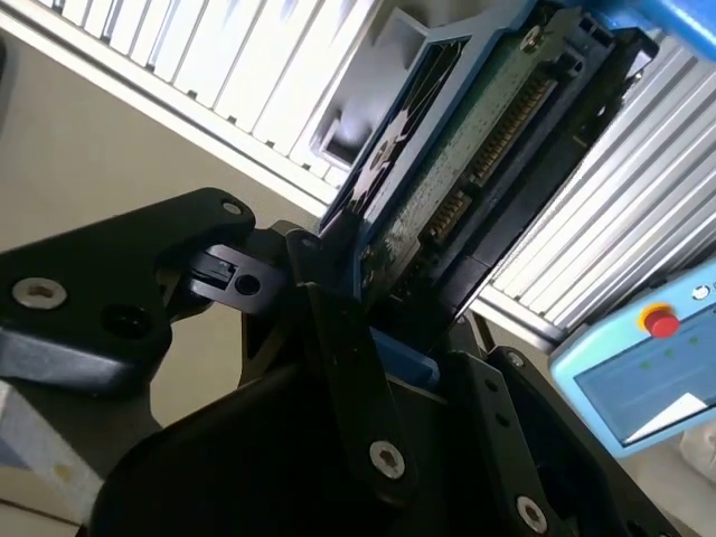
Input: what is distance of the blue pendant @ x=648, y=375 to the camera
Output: It's 51.2 cm away.
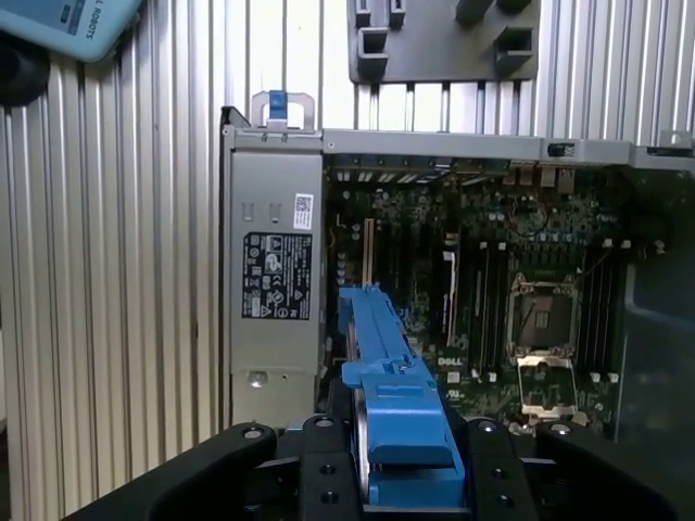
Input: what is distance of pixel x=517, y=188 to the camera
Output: It's 45.6 cm away.
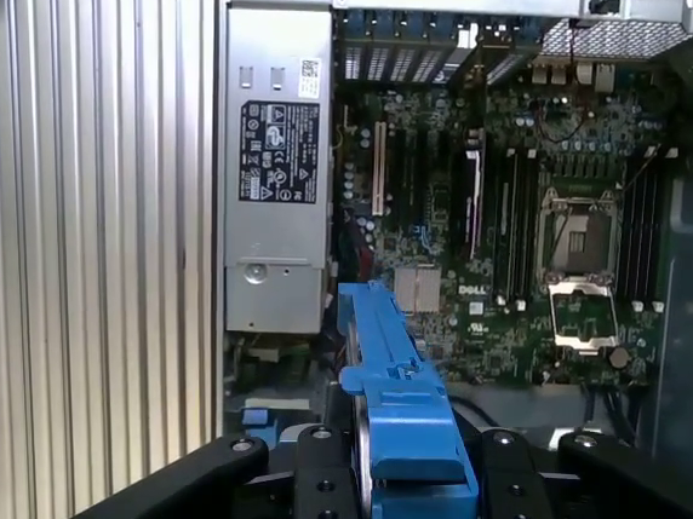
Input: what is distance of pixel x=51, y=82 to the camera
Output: It's 47.5 cm away.
